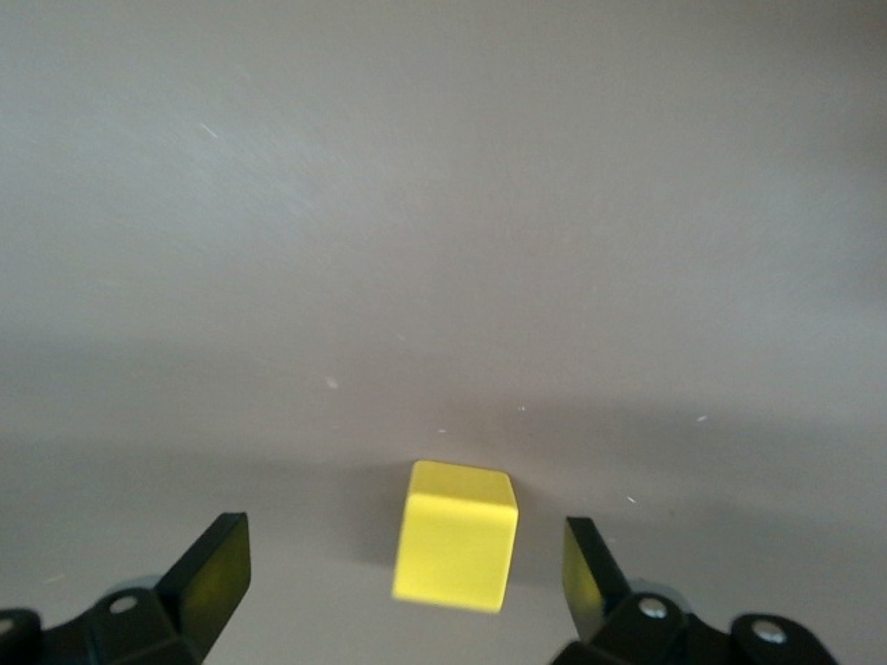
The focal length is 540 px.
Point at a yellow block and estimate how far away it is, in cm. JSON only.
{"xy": [456, 534], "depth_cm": 23.8}
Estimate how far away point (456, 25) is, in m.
0.26
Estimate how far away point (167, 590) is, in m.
0.11
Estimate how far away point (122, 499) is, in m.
0.29
